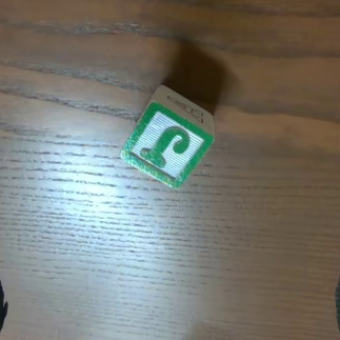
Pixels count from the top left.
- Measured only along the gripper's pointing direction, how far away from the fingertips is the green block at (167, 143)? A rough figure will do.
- About 0.06m
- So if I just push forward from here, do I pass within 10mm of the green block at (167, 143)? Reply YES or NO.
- NO
